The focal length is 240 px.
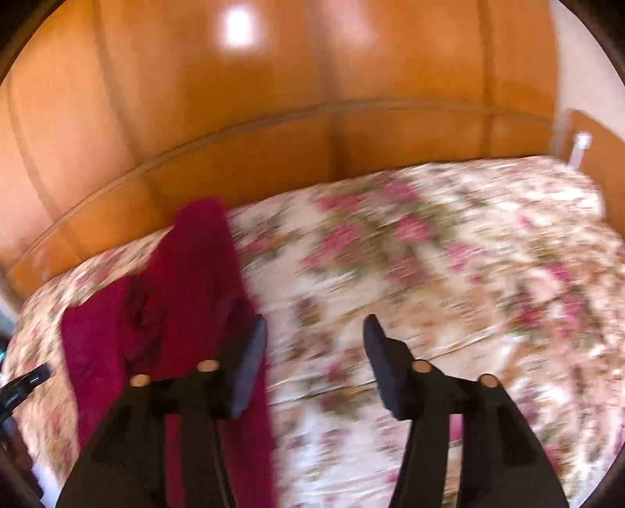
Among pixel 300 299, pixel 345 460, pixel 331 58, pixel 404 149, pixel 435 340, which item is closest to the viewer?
pixel 345 460

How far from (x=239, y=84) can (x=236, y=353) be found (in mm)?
424

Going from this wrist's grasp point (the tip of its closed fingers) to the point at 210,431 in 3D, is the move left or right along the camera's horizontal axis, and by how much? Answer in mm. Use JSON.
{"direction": "left", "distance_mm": 29}

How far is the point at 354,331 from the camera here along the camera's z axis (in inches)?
8.95

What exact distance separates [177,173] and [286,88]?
273mm

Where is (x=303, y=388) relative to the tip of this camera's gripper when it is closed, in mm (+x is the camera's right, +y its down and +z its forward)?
(-9, 75, 62)

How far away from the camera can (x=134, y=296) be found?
0.667 feet

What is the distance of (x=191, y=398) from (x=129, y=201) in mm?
565

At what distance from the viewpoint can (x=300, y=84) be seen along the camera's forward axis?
33.5 centimetres

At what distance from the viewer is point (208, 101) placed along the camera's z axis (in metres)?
0.327

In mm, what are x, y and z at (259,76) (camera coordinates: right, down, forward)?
(-91, -319, 314)

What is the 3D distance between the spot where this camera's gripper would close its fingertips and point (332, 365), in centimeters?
9.6

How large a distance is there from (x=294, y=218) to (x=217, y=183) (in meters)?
0.214

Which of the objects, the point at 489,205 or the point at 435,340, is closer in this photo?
the point at 435,340

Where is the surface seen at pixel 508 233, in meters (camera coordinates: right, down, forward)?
(0.302, -0.044, 0.276)

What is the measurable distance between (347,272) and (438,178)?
269 mm

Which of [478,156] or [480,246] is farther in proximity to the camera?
[478,156]

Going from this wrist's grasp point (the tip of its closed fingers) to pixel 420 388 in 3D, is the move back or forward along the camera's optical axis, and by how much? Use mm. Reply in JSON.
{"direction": "back", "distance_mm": 65}

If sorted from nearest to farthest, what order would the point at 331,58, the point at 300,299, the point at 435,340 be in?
the point at 435,340 < the point at 300,299 < the point at 331,58

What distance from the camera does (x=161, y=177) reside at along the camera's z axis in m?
0.410

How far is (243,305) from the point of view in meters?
0.236

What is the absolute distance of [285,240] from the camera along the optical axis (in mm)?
327

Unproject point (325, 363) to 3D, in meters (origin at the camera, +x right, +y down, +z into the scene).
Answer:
(0.012, 0.092, 0.207)

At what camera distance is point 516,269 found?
23.5 centimetres

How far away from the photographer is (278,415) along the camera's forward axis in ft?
0.573

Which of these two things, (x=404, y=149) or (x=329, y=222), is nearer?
(x=329, y=222)

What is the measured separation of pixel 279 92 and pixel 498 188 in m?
0.442
